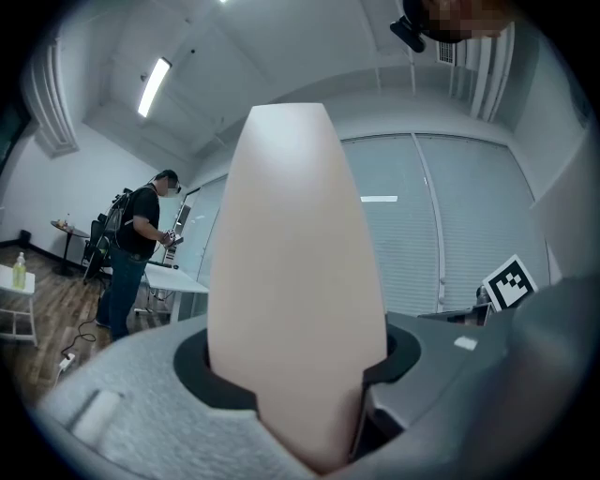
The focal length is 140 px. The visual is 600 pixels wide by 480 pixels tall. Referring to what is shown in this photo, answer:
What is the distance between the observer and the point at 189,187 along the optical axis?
2.850m

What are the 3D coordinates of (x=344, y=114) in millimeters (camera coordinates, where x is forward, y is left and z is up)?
(1329, -541, 1482)

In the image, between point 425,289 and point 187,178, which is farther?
point 187,178

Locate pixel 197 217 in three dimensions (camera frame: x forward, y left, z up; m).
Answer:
(2.035, 1.689, 0.354)

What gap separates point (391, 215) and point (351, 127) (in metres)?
1.090

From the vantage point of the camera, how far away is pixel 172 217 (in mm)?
2650

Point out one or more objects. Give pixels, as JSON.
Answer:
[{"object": "board", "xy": [298, 280]}]

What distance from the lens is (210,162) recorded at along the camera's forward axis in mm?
2707

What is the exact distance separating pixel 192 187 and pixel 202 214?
146.6 centimetres

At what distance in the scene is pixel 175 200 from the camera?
8.883 ft

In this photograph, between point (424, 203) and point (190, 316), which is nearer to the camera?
point (424, 203)

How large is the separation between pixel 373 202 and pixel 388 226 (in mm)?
203

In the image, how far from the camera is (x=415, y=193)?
30.25 inches

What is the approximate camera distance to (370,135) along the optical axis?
105.3 centimetres

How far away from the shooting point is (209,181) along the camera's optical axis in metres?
2.262

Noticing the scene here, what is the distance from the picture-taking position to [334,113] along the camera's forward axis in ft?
4.625

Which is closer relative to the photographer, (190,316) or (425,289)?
(425,289)

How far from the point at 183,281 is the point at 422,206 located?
7.327 feet
